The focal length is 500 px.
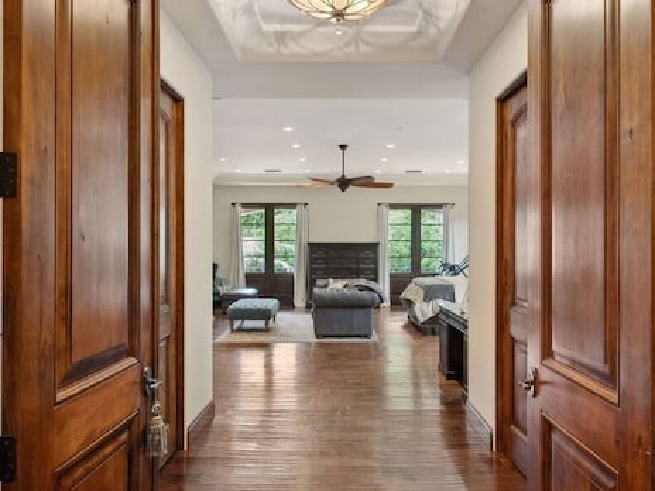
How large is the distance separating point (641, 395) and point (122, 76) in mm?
1555

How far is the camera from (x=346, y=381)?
4.82 m

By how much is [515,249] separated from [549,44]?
1678 mm

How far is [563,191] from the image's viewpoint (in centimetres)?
142

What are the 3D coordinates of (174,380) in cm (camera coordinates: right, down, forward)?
(-93, 83, 309)

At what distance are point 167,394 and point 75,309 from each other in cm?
196

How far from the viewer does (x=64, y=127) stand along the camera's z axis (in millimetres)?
1181

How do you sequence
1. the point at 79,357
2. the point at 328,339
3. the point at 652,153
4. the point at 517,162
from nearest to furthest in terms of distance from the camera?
the point at 652,153, the point at 79,357, the point at 517,162, the point at 328,339

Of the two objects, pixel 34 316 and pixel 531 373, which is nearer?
pixel 34 316

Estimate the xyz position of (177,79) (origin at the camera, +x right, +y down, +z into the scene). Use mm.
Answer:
(-883, -977, 2968)

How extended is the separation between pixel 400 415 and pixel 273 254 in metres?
7.91

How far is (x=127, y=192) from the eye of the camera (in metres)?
1.48

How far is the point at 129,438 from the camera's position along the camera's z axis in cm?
150

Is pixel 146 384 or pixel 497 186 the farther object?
pixel 497 186

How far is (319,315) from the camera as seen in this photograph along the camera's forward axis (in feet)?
23.3

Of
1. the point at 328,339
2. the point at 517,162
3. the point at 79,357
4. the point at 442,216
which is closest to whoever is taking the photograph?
the point at 79,357

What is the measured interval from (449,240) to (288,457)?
29.0ft

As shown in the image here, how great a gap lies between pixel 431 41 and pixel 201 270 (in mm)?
2231

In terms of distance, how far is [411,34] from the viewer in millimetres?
3432

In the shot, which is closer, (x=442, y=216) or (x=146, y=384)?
(x=146, y=384)

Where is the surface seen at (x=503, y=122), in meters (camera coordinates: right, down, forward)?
(1.09, -0.77, 3.07)

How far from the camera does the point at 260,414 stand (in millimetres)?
3907

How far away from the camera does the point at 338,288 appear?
819 cm
